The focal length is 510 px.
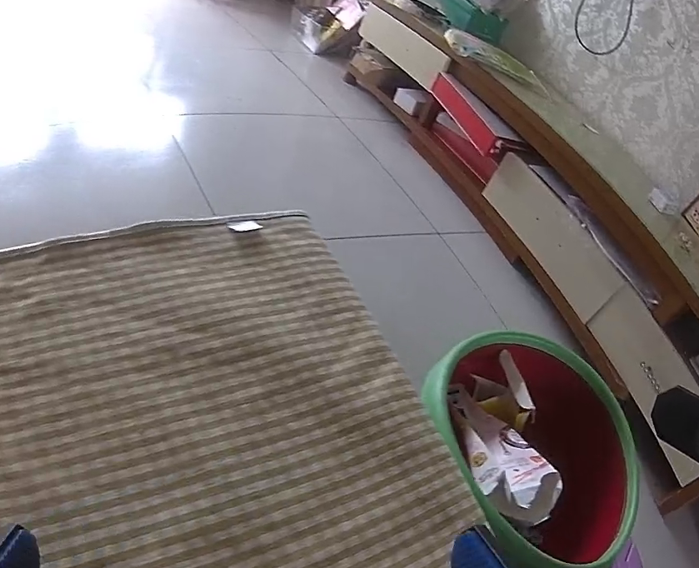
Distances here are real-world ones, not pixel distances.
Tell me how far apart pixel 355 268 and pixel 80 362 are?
91.5 centimetres

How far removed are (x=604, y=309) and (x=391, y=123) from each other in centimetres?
102.8

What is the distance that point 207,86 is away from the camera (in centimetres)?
162.2

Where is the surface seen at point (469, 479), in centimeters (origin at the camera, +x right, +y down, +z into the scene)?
(9.2, 13.7, 34.8)

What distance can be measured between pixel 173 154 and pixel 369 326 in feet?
3.48

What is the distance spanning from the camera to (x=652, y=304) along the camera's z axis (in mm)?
1082

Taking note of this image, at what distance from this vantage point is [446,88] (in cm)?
151.1

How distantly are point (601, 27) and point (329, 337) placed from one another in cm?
166.9

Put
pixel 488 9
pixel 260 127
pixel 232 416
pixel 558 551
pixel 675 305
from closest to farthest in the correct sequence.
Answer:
pixel 232 416
pixel 558 551
pixel 675 305
pixel 260 127
pixel 488 9

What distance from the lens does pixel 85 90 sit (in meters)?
1.40

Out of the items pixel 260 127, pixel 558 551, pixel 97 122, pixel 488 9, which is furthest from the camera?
pixel 488 9

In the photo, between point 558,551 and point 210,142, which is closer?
point 558,551

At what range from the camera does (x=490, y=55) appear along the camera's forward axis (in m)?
1.43

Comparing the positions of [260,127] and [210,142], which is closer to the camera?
[210,142]

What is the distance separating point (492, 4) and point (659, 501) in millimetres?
1662

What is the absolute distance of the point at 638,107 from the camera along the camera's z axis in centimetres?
139.0

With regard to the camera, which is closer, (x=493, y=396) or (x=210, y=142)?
(x=493, y=396)

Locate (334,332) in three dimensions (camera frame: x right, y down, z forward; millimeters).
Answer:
(-11, 36, 380)

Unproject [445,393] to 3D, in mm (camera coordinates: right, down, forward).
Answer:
(80, 86, 407)

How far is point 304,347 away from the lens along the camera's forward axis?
1.175 feet

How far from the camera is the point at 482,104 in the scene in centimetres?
145.6

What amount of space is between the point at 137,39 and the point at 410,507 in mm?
2076

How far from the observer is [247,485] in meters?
0.27
